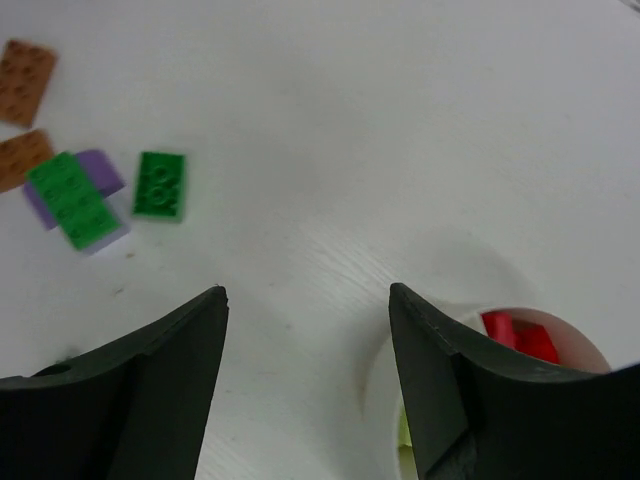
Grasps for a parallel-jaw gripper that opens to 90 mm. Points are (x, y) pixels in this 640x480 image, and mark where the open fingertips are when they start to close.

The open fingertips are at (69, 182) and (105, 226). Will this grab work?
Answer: No

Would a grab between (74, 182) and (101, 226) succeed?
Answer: No

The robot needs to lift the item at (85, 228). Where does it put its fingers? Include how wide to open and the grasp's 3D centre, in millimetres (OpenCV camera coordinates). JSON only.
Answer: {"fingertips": [[36, 230], [149, 186]], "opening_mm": 83, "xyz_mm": [-166, -26, 285]}

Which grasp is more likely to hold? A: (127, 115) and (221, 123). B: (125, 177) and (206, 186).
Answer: B

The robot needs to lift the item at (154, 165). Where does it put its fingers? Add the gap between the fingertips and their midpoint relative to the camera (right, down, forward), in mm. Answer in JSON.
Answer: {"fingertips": [[127, 188], [202, 194]], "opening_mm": 55, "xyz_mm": [-118, -39, 296]}

